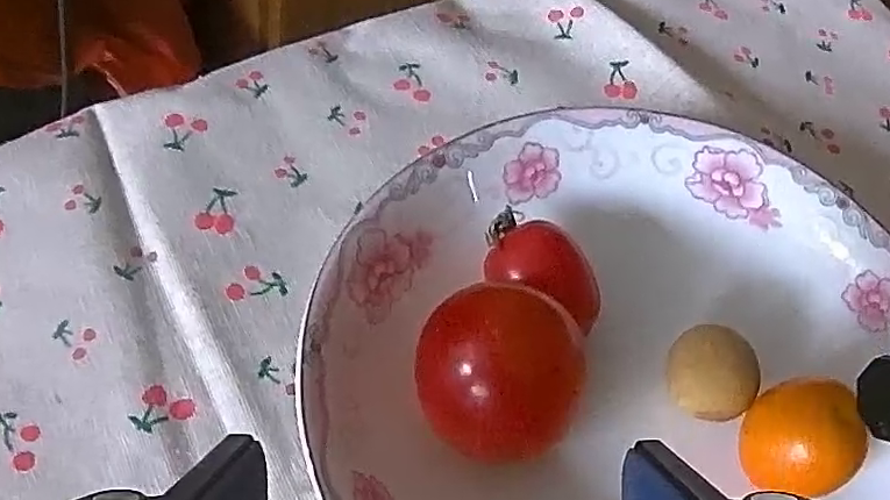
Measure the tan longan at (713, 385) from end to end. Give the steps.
Real size ≈ 2.5 cm
Edges: (713, 325), (713, 421)
Size in the image = 421 - 325 = 96 px
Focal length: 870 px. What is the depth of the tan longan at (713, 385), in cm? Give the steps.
Depth = focal length * real size / size in the image = 870 * 2.5 / 96 = 22.7 cm
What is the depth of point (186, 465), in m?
0.211
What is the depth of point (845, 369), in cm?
23.5
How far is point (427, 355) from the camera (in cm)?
19.8
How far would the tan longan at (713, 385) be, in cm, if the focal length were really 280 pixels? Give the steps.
Depth = focal length * real size / size in the image = 280 * 2.5 / 96 = 7.3 cm
